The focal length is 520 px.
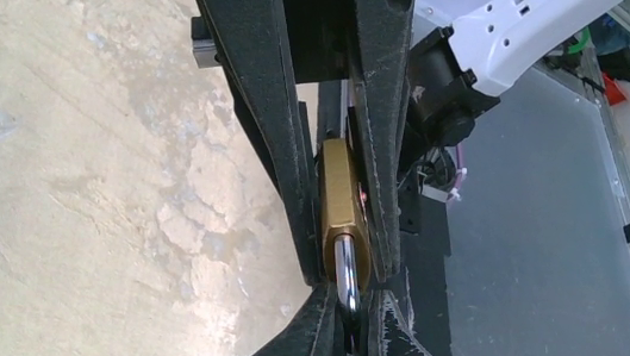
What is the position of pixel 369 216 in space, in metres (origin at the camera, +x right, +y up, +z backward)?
(0.016, -0.011, -0.148)

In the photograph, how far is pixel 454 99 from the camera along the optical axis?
0.44 m

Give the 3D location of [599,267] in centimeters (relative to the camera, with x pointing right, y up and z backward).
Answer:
(40.3, -12.6, -67.5)

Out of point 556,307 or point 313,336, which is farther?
point 556,307

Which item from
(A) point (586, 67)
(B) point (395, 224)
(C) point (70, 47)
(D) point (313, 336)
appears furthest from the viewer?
(A) point (586, 67)

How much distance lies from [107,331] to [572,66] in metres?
0.90

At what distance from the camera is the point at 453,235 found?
1.805 feet

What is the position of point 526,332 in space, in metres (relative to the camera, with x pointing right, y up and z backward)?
(0.236, -0.172, -0.536)

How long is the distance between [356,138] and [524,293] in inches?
19.54

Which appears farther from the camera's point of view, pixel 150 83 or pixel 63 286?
pixel 150 83

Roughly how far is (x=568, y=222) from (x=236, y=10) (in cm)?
67.6

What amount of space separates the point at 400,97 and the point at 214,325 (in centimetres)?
29.2

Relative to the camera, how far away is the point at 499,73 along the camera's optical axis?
417mm

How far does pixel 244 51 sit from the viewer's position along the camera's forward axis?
0.14 m

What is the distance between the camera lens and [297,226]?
0.15 m

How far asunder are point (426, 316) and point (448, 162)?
7.44 inches

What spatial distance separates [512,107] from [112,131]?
0.56 m

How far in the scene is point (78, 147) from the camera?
0.40m

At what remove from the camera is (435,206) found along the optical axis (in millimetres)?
556

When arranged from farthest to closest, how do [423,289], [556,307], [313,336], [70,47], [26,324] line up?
[556,307] > [423,289] > [70,47] > [26,324] > [313,336]

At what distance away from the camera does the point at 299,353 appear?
0.299 ft

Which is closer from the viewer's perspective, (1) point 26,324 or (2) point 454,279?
(1) point 26,324

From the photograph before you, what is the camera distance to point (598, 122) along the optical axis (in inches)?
35.18
